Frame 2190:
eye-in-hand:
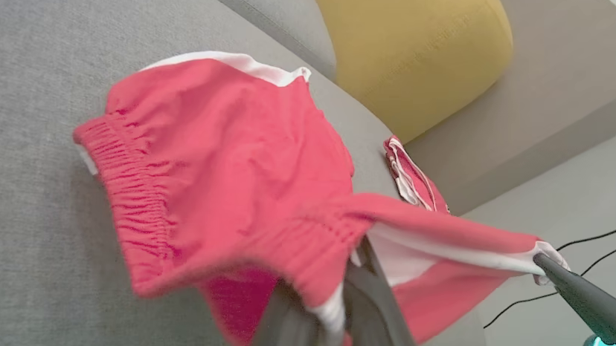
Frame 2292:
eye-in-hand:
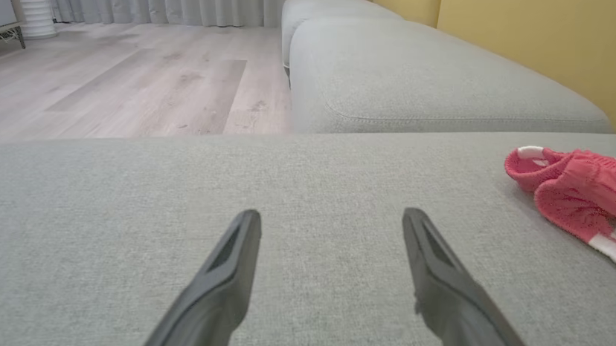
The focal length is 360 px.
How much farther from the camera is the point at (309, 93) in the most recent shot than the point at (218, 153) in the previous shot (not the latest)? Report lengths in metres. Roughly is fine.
0.52

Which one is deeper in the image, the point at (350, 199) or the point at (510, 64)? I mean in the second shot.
point at (510, 64)

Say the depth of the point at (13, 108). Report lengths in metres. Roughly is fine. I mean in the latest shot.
1.49

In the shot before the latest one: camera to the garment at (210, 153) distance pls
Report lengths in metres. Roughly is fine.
0.23

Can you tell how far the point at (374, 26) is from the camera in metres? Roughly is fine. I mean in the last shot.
1.22

